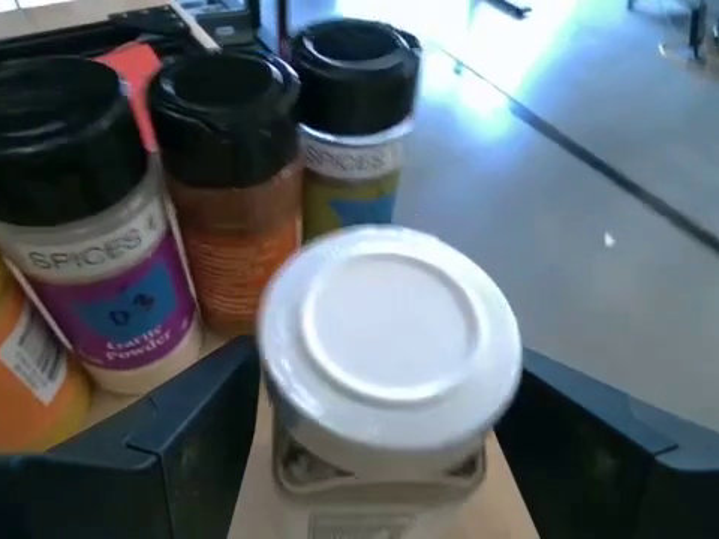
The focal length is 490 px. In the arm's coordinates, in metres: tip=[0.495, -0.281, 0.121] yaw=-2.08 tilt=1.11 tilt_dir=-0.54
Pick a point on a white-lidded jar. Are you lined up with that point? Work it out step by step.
White-lidded jar: at (387, 367)
Spot straight below the gripper: (375, 355)
Error right in the picture ~ -0.003 m
Error up in the picture ~ -0.020 m
Picture right, in the arm's axes = (cos(yaw), sin(yaw)) = (cos(-2.08), sin(-2.08)) = (-0.487, -0.873)
Picture up, in the arm's axes = (-sin(yaw), cos(yaw)) = (0.873, -0.487)
Move = error right * picture right + error up * picture up = -0.003 * (-0.487, -0.873) + (-0.020) * (0.873, -0.487) = (-0.016, 0.012) m
Goal = tip + move = (0.495, -0.281) + (-0.016, 0.012) = (0.479, -0.269) m
Distance to move = sqrt((-0.016)**2 + 0.012**2) = 0.02000 m
Lined up (within 0.02 m)? 0.02000 >= 0.02, so no
